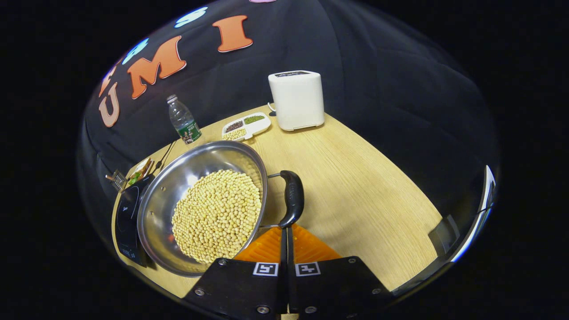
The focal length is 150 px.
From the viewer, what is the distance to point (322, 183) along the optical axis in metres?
0.224

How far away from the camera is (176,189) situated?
239mm

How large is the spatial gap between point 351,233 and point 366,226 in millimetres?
23

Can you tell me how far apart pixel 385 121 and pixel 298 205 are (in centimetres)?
68.2

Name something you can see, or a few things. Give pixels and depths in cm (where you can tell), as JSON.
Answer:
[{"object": "steel pot", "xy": [155, 209]}, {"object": "white appliance", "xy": [297, 100], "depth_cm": 28.8}, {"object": "black induction cooktop", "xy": [126, 218]}, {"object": "wooden table", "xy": [364, 195], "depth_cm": 18.8}, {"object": "water bottle", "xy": [182, 120]}, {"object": "sandwich", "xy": [140, 171]}]

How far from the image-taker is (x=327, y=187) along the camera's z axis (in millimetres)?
216

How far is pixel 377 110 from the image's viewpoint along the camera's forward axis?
541 mm

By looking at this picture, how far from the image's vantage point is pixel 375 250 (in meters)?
0.119

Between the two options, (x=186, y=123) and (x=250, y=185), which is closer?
(x=250, y=185)

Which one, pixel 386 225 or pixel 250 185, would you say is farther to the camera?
pixel 250 185

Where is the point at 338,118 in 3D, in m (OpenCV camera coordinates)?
(0.327, -0.307, 0.782)

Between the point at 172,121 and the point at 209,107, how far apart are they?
364 mm

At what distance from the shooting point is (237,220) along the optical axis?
0.189m

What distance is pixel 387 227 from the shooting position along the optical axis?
0.454 feet

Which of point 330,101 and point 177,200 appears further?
point 330,101

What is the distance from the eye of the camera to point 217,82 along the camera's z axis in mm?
508

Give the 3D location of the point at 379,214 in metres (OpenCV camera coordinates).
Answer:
(0.135, 0.082, 0.157)

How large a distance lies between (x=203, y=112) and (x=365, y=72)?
825 millimetres
